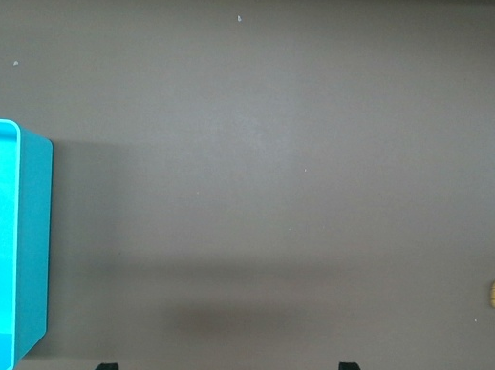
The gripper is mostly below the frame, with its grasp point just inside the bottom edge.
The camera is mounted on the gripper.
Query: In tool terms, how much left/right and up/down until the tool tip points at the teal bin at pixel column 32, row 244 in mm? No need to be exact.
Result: left 288 and up 12
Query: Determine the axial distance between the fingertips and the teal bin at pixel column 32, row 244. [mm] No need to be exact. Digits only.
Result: 334
